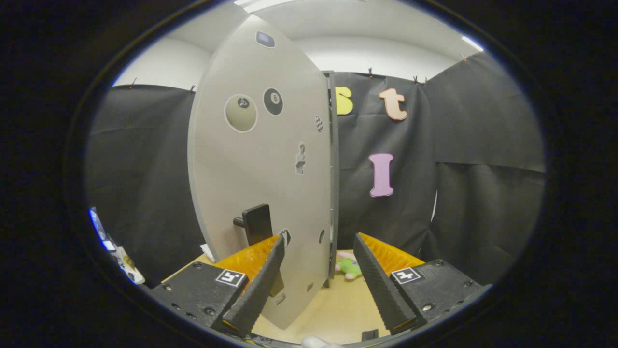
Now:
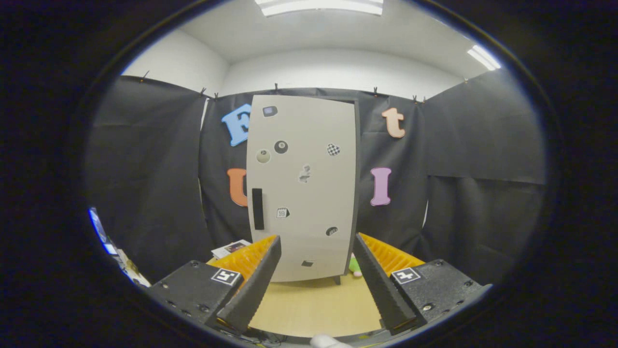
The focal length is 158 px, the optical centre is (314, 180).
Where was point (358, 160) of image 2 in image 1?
[335, 140]
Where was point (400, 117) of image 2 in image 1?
[401, 98]
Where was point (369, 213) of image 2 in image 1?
[369, 206]
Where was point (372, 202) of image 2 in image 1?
[372, 193]
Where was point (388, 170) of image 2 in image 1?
[389, 156]
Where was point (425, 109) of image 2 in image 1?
[428, 89]
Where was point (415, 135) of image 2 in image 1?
[419, 117]
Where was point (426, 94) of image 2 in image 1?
[427, 74]
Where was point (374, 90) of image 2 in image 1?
[369, 71]
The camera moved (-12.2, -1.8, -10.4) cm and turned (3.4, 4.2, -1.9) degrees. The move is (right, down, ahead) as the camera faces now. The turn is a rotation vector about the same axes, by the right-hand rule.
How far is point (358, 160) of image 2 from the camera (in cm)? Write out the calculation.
In image 1: (335, 140)
Lens distortion: too large to triangulate
Depth by eye ≈ 52.3 cm
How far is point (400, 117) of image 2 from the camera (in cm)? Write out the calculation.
In image 1: (401, 98)
Lens distortion: too large to triangulate
Depth by eye ≈ 101.9 cm
